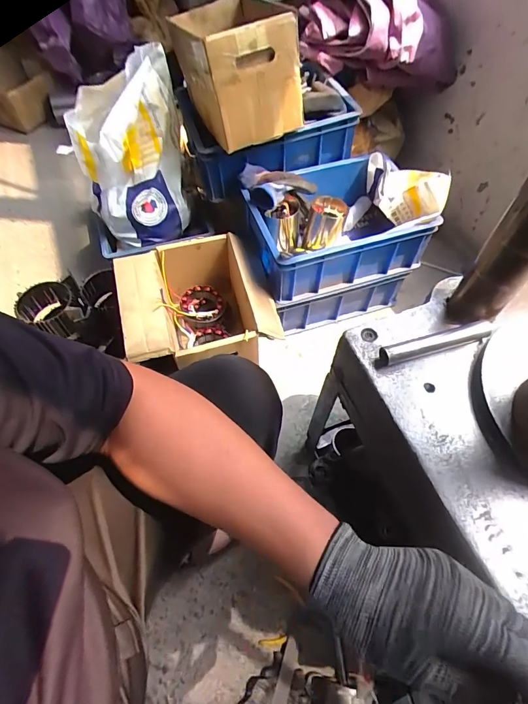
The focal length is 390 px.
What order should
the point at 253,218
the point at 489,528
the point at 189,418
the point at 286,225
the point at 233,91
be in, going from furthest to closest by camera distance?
the point at 286,225 → the point at 253,218 → the point at 233,91 → the point at 489,528 → the point at 189,418

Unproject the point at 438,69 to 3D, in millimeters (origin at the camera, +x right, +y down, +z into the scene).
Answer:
(461, -746, 1037)

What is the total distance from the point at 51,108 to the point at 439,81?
136.0cm

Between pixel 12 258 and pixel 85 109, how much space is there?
1.998 ft

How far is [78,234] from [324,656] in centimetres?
125.0

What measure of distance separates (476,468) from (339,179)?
81.2cm

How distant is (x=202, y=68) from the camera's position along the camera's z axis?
2.428ft

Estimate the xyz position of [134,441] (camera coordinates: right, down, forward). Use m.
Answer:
(-0.113, 0.078, 0.343)

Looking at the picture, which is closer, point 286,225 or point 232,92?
point 232,92

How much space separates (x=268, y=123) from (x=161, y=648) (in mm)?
1025

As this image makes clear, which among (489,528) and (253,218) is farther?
(253,218)

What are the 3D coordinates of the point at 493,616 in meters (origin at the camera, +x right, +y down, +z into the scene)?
(0.150, 0.174, 0.258)

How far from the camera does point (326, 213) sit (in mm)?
954

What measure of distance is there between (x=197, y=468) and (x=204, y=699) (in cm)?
59.5

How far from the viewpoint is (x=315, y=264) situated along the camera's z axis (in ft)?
2.772

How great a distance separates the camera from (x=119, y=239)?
3.364 ft

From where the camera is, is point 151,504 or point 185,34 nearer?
point 151,504

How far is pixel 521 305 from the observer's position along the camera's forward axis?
0.562 meters

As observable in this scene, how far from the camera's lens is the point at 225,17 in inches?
37.67

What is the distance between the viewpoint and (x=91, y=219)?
122.3 cm

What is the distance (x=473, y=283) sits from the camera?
0.523 m

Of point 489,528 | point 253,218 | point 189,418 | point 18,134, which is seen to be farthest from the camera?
point 18,134

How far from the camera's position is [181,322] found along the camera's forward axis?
979 mm
